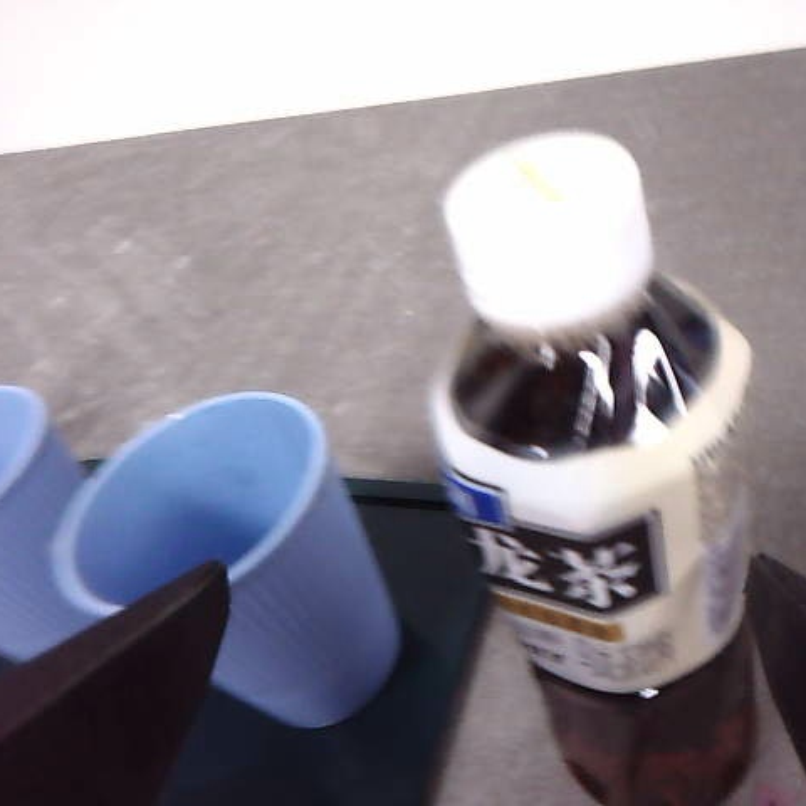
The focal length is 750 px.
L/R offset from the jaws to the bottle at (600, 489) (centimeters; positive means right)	1.8
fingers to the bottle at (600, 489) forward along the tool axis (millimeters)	9
